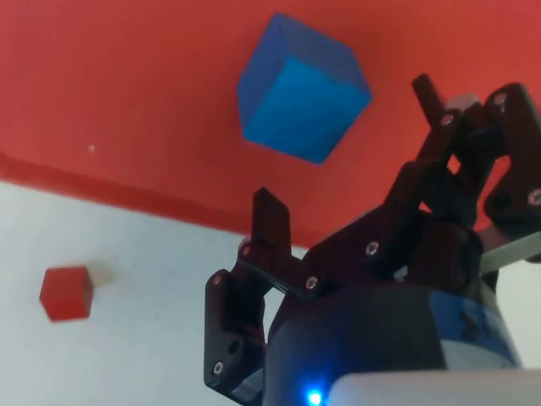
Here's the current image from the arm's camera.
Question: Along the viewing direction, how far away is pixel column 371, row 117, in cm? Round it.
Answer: 32 cm

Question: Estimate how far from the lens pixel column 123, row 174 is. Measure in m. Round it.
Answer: 0.33 m

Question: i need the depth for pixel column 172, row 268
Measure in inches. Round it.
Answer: 16 in

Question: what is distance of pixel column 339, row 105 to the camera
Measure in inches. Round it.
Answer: 10 in

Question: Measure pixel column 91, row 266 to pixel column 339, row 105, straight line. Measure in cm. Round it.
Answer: 24 cm

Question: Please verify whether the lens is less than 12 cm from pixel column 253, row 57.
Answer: No

